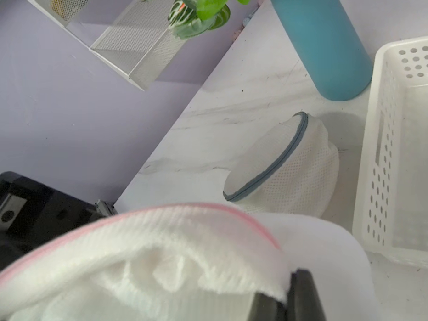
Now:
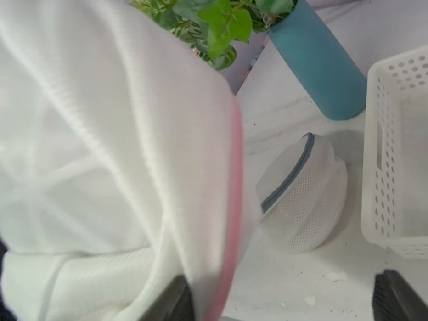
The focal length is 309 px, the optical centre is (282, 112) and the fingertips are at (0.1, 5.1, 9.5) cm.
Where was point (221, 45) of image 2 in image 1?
[214, 4]
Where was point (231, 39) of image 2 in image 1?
out of view
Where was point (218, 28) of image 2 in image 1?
out of view
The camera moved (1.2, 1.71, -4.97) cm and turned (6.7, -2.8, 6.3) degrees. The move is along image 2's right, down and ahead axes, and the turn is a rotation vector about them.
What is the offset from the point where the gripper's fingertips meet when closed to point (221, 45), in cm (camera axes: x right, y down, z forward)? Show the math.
Same point in image 1: (214, 4)
Lens distortion: small
With the camera's turn undone = (214, 4) rotated by (-6.7, 2.8, -6.3) degrees = (223, 51)
Shift in y = 51 − 45 = 6 px, too small to triangulate
Depth ≈ 31.8 cm
Right of the camera ≈ -6.3 cm
Down from the camera ≈ -6.4 cm
From the fingertips = (right, down, depth) − fingertips = (-6.3, -6.4, 31.8) − (0.1, 5.1, 9.5) = (-6.4, -11.5, 22.3) cm
Between the fingers? no
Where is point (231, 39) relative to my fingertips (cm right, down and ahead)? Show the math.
Same point in image 1: out of view, so can't triangulate
Depth ≈ 31.8 cm
Right of the camera ≈ -5.2 cm
Down from the camera ≈ -7.0 cm
From the fingertips = (right, down, depth) − fingertips = (-5.2, -7.0, 31.8) − (0.1, 5.1, 9.5) = (-5.3, -12.1, 22.3) cm
Between the fingers? no
